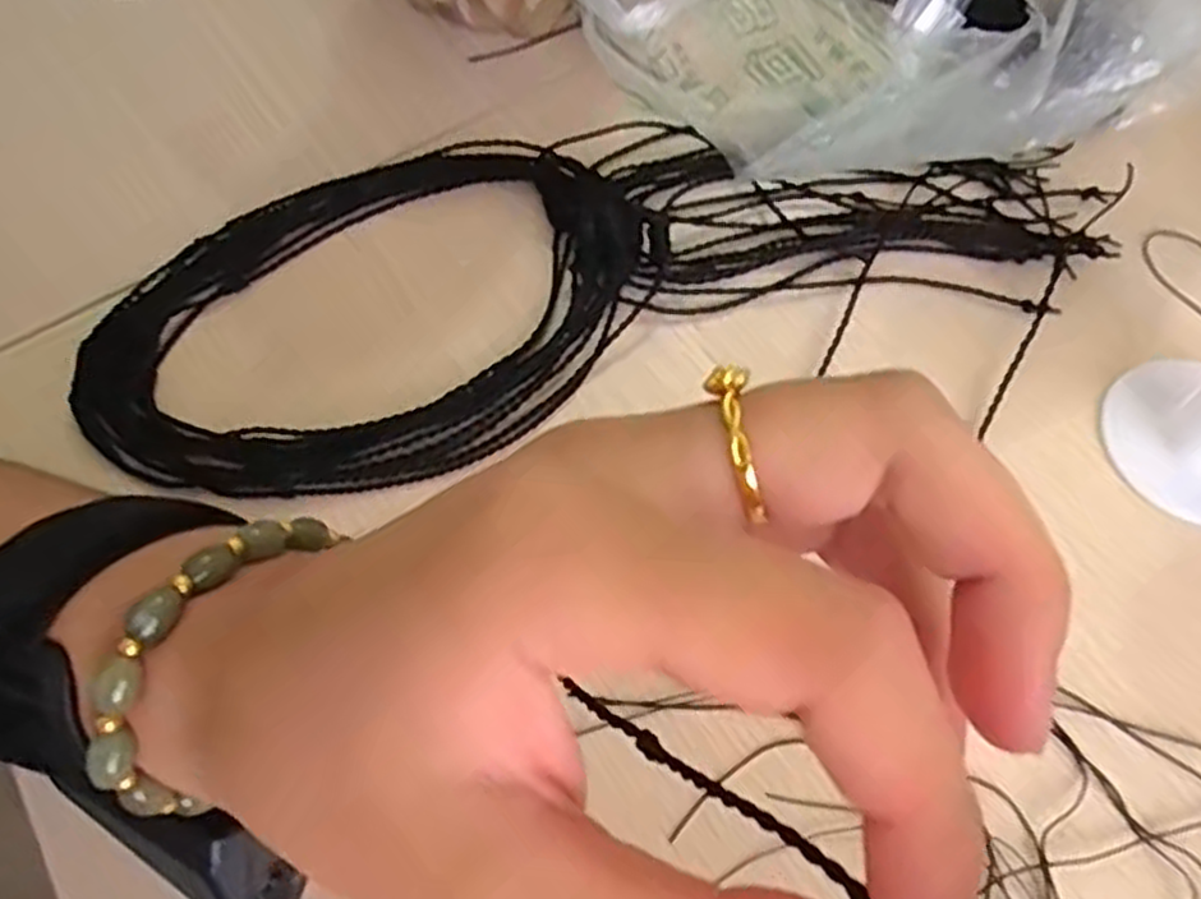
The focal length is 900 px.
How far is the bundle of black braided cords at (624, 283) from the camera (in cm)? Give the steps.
Opposite edges: (71, 406), (1060, 153)
Actual size ≈ 35.4 cm
Apparent size = √((1060 - 71)² + (406 - 153)²) = 1021 px
Depth = focal length × actual size / apparent size = 900 × 35.4 / 1021 = 31.2 cm
